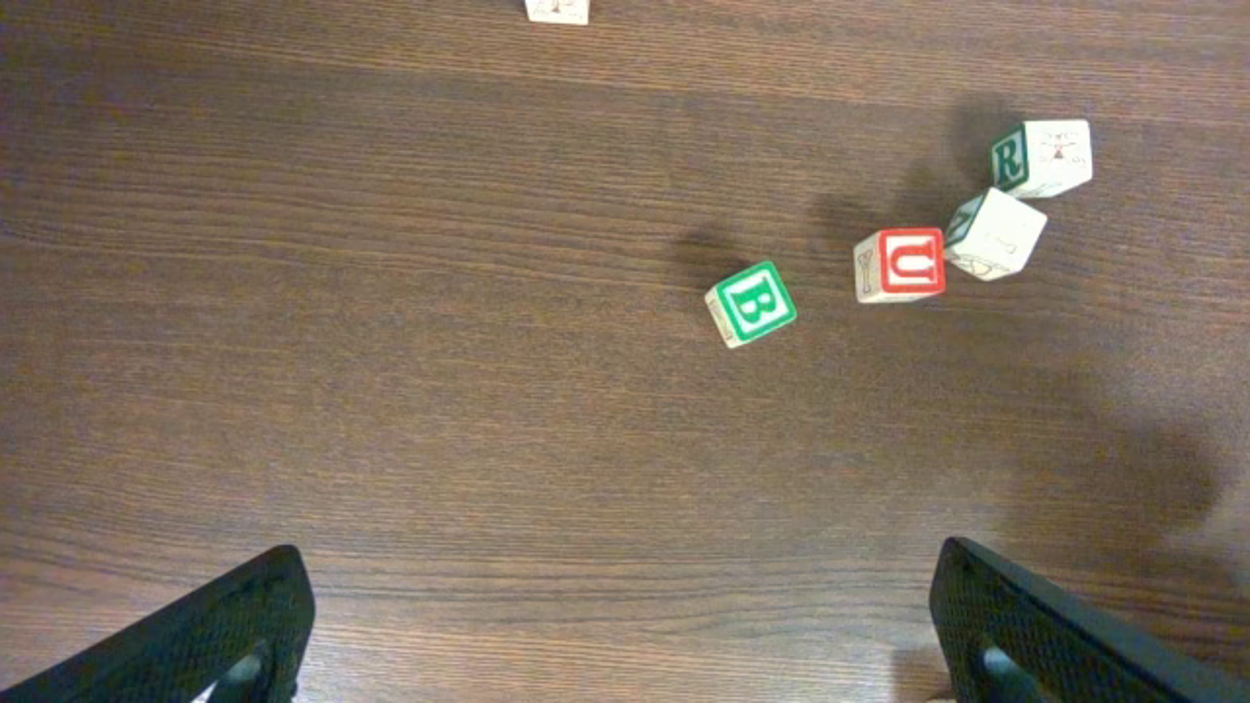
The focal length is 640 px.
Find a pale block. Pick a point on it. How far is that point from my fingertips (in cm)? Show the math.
Where the fingertips would meet: at (619, 577), depth ≈ 9.5 cm
Pale block: at (997, 227), depth ≈ 29.6 cm
Ahead = object depth - fingertip depth = 29.6 - 9.5 = 20.1 cm
Right of the fingertips ≈ 17.6 cm
Down from the fingertips ≈ -9.3 cm
Distance = √(ahead² + right² + down²) = √(20.1² + 17.6² + (-9.3)²) = 28.3 cm
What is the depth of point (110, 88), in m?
0.325
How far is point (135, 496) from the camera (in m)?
0.309
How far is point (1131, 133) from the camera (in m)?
0.334
